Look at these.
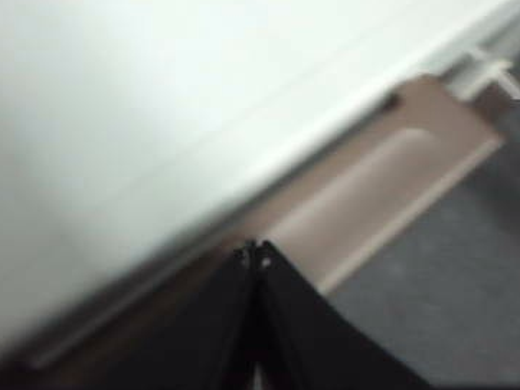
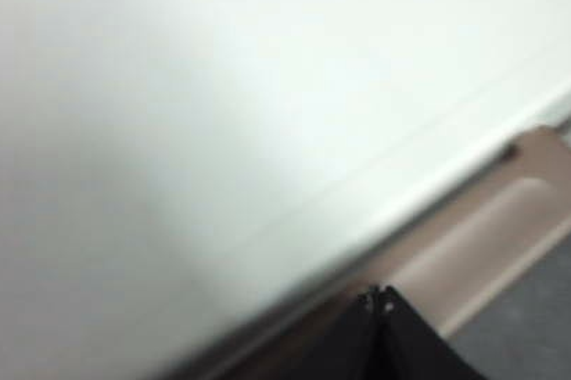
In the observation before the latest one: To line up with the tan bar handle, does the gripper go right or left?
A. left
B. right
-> B
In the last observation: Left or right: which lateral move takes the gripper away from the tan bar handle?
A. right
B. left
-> B
